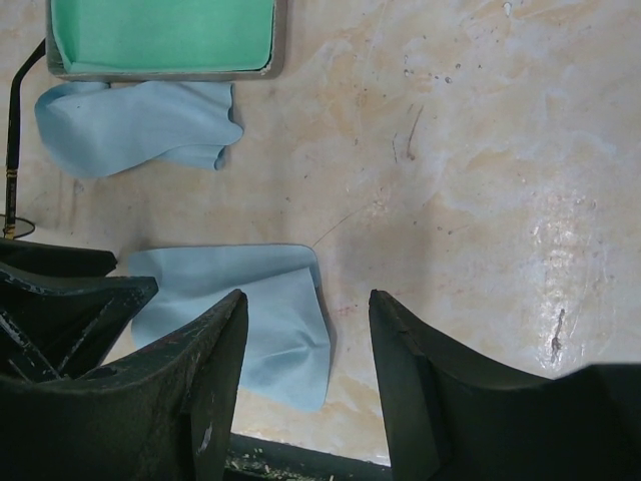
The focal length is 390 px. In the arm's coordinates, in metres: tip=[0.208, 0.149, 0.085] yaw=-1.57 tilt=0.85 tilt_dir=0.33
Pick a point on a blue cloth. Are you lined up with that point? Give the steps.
Blue cloth: pixel (101, 130)
Where the gripper would land, going straight down: (357, 269)
Gap right in the image ≈ -0.167 m
Gap up in the image ≈ 0.082 m
Image right, in the arm's axes = (cos(yaw), sin(yaw)) = (cos(-1.57), sin(-1.57)) = (0.001, -1.000)
Image up, in the arm's axes = (-sin(yaw), cos(yaw)) = (1.000, 0.001)
Move = gap right × image right + gap up × image up = -0.167 × (0.001, -1.000) + 0.082 × (1.000, 0.001) = (0.082, 0.167) m
New position = tip + move = (0.208, 0.149) + (0.082, 0.167) = (0.290, 0.316) m
Distance to move = √(0.082² + 0.167²) = 0.186 m
Lined up (within 0.02 m)? 0.186 ≥ 0.02, so no
